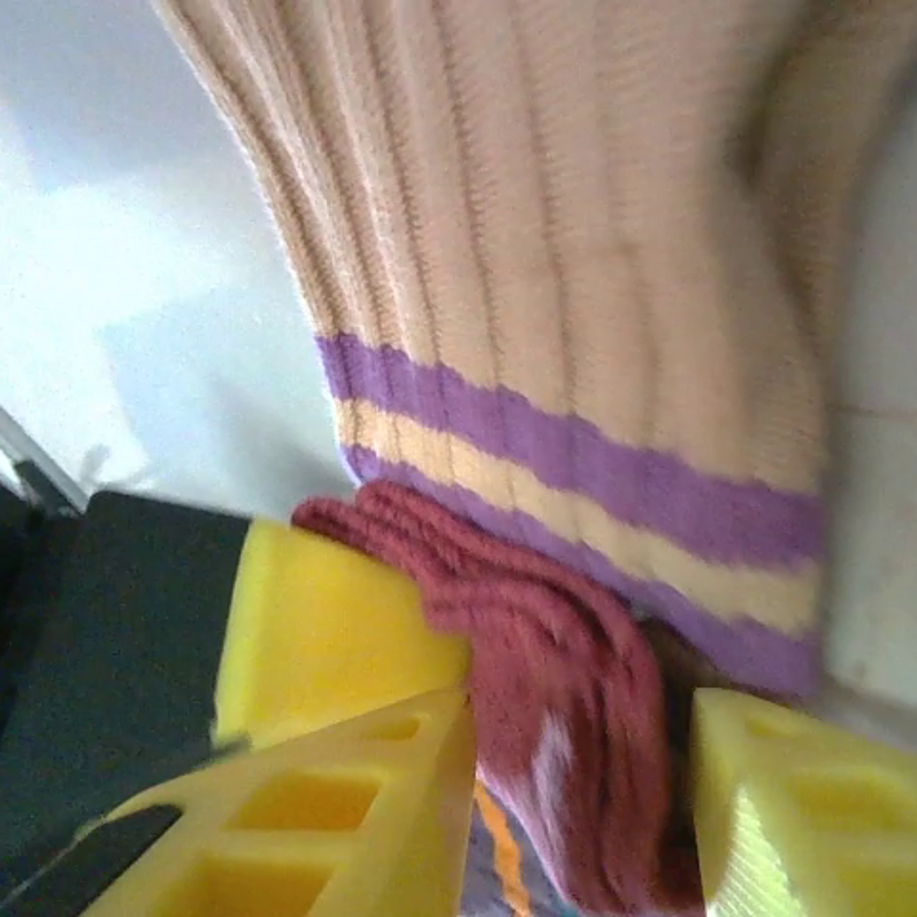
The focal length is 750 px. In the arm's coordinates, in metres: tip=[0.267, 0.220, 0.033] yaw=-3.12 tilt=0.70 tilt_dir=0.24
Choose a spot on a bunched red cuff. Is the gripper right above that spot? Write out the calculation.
Bunched red cuff: pixel (549, 669)
Spot straight below the gripper: (598, 711)
Gap right in the image ≈ -0.008 m
Gap up in the image ≈ 0.001 m
Image right, in the arm's axes = (cos(yaw), sin(yaw)) = (cos(-3.12), sin(-3.12)) = (-1.000, -0.022)
Image up, in the arm's axes = (-sin(yaw), cos(yaw)) = (0.022, -1.000)
Move = gap right · image right + gap up · image up = -0.008 · (-1.000, -0.022) + 0.001 · (0.022, -1.000) = (0.008, -0.001) m
Target = tip + move = (0.267, 0.220) + (0.008, -0.001) = (0.275, 0.219) m
Distance to move = √(0.008² + (-0.001)²) = 0.008 m
Lined up (within 0.02 m)? 0.008 < 0.02, so yes
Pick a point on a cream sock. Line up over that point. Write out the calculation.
Cream sock: pixel (577, 251)
Spot straight below the gripper: (598, 711)
Gap right in the image ≈ -0.014 m
Gap up in the image ≈ 0.053 m
Image right, in the arm's axes = (cos(yaw), sin(yaw)) = (cos(-3.12), sin(-3.12)) = (-1.000, -0.022)
Image up, in the arm's axes = (-sin(yaw), cos(yaw)) = (0.022, -1.000)
Move = gap right · image right + gap up · image up = -0.014 · (-1.000, -0.022) + 0.053 · (0.022, -1.000) = (0.015, -0.053) m
Target = tip + move = (0.267, 0.220) + (0.015, -0.053) = (0.282, 0.167) m
Distance to move = √(0.015² + (-0.053)²) = 0.055 m
Lined up to begin with (within 0.02 m)? 0.055 ≥ 0.02, so no
